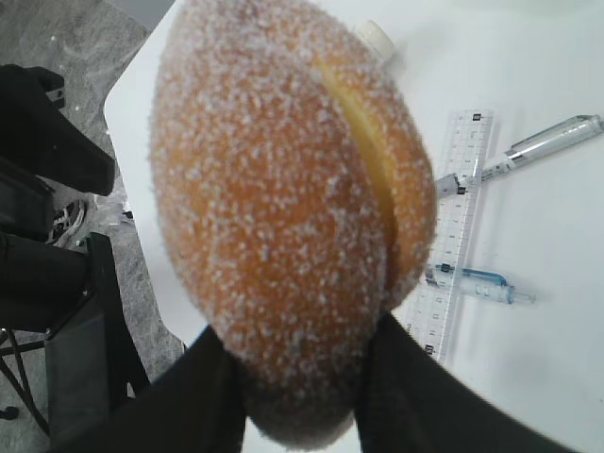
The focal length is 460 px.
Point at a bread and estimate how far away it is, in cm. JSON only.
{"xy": [293, 174], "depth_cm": 7.5}
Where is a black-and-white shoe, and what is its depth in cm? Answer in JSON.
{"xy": [68, 221], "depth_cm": 208.6}
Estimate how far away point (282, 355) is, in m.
0.081
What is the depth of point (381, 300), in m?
0.092
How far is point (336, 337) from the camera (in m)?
0.082
